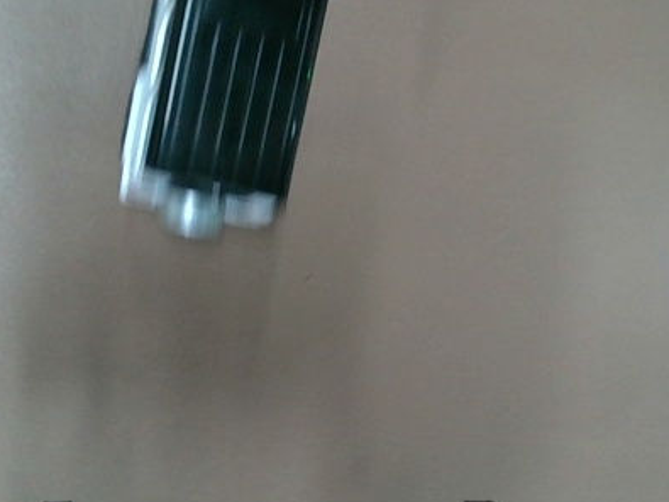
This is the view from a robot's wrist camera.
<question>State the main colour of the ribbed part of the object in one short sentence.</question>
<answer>The ribbed part is black.</answer>
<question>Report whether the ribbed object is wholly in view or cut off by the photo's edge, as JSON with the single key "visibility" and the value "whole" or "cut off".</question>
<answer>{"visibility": "cut off"}</answer>
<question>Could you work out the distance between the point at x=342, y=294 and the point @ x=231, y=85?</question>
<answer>110 millimeters.</answer>
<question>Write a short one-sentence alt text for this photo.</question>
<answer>A blurry black and silver object with ridges sits against a plain brownish surface.</answer>
